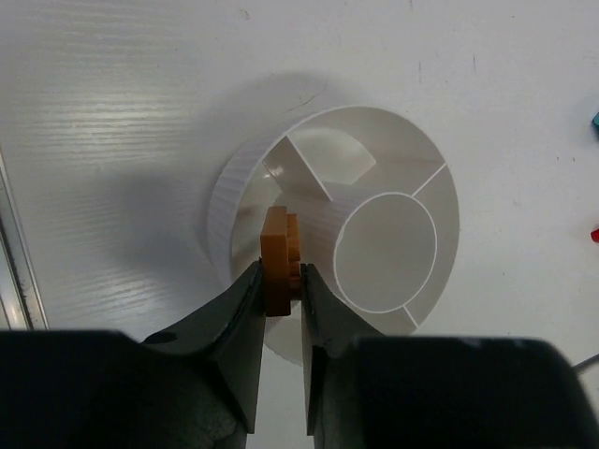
Is the white bowl @ (x=227, y=204) on the left or right of the gripper as seen in the photo? Left.
Work out how far the gripper fingertips are from the orange lego @ (x=275, y=253). My estimate: 1.7 centimeters.
